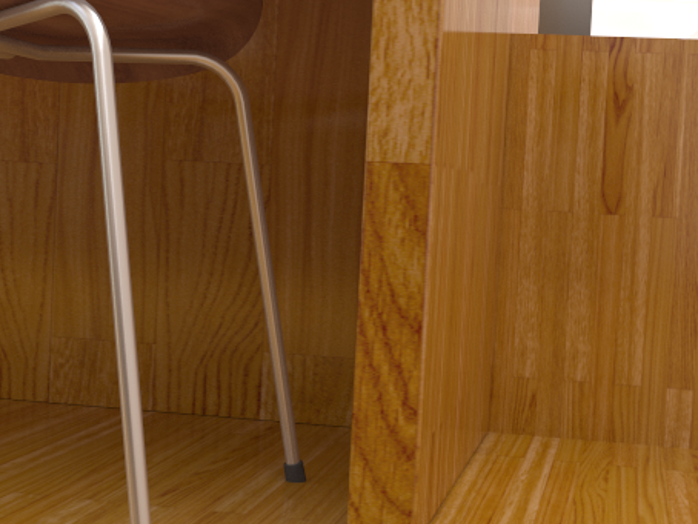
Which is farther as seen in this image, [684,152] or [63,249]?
[63,249]

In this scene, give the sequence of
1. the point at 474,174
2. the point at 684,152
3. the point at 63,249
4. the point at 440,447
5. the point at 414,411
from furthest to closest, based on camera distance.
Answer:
1. the point at 63,249
2. the point at 684,152
3. the point at 474,174
4. the point at 440,447
5. the point at 414,411

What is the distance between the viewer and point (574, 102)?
54.8 inches

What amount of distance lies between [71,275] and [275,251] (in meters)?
0.23

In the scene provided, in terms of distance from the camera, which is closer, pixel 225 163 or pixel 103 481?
pixel 103 481

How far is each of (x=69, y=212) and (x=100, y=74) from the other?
669mm

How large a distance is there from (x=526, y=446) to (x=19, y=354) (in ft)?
1.82

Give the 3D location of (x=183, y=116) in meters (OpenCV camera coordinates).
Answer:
(-0.17, -0.15, 1.44)

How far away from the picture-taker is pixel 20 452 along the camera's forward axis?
1.22 m

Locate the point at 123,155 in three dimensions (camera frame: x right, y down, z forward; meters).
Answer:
(-0.24, -0.11, 1.45)

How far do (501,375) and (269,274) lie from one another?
0.39m

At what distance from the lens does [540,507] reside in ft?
3.57

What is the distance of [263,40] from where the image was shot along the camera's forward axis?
1.41 meters

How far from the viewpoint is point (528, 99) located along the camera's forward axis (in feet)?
4.60

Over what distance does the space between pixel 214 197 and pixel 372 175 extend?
0.52 m

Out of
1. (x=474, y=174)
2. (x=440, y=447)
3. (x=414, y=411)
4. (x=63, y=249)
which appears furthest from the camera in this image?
(x=63, y=249)

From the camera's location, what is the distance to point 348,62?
4.58 feet

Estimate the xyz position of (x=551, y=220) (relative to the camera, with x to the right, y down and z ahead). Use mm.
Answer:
(209, -43, 1402)

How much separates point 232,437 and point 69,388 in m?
0.24

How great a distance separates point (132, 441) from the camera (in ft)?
2.63

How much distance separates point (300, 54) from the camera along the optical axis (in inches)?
55.4

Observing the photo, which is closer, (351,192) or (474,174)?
(474,174)

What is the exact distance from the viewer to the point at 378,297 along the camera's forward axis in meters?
0.94
